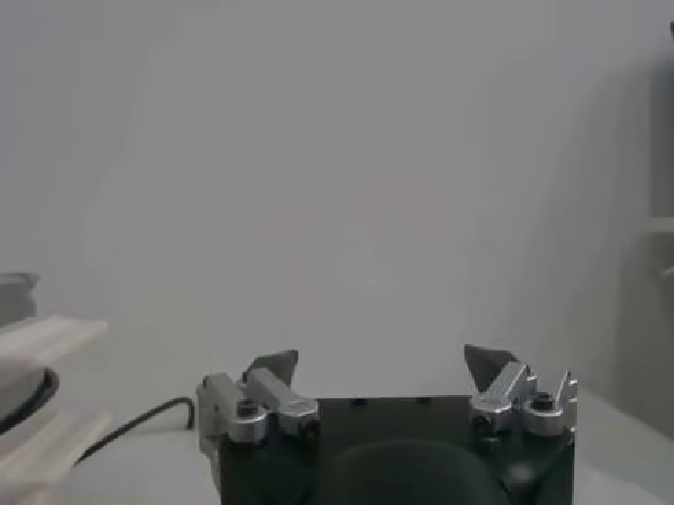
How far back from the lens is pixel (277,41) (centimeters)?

Roughly 52.5 centimeters.

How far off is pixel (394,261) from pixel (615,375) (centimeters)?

Roughly 36.2 centimeters.

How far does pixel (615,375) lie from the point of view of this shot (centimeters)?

Roughly 60.5 centimeters.

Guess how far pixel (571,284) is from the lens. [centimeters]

Roughly 59.1 centimeters.

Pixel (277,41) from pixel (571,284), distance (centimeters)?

Roughly 48.4 centimeters.

